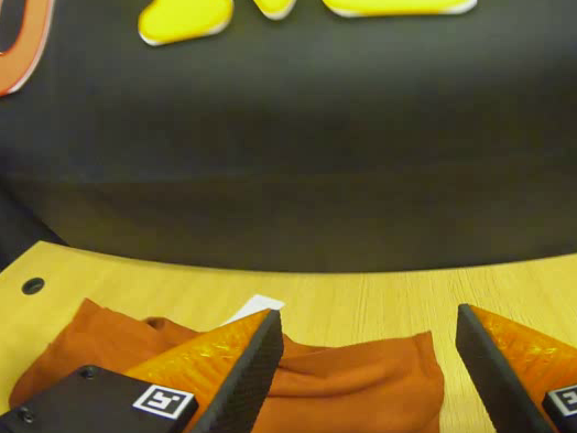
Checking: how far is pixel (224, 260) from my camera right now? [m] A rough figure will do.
Depth: 0.49 metres.

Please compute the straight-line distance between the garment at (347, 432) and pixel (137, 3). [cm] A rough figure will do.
About 53 centimetres apart.

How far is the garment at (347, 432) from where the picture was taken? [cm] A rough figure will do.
About 23 centimetres.

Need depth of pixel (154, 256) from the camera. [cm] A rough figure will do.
The camera is 53 centimetres from pixel (154, 256).

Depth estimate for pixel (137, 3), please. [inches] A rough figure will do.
13 inches from the camera.

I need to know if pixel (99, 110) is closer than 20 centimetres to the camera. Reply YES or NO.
NO

